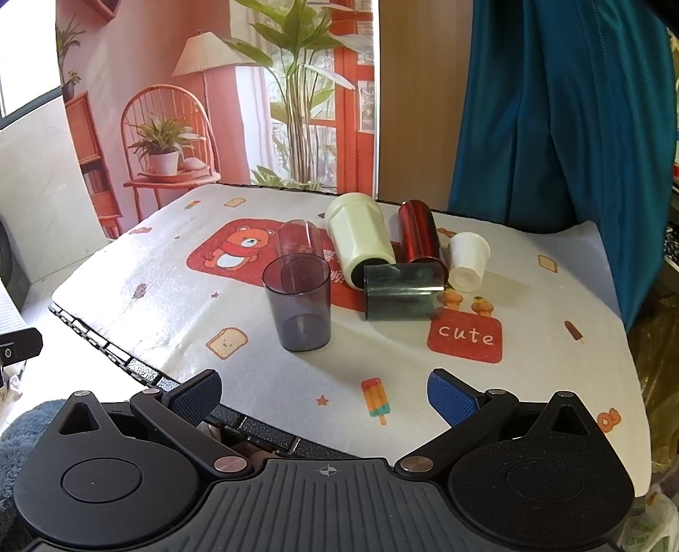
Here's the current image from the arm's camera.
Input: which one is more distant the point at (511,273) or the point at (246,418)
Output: the point at (511,273)
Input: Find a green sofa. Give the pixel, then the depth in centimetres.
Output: not visible
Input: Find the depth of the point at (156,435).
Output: approximately 6.8cm
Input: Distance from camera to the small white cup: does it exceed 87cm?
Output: nope
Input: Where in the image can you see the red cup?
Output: (419,237)
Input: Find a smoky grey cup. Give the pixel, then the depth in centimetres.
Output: (298,305), 32.5cm
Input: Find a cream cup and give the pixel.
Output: (360,243)
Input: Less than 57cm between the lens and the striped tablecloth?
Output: not in this picture
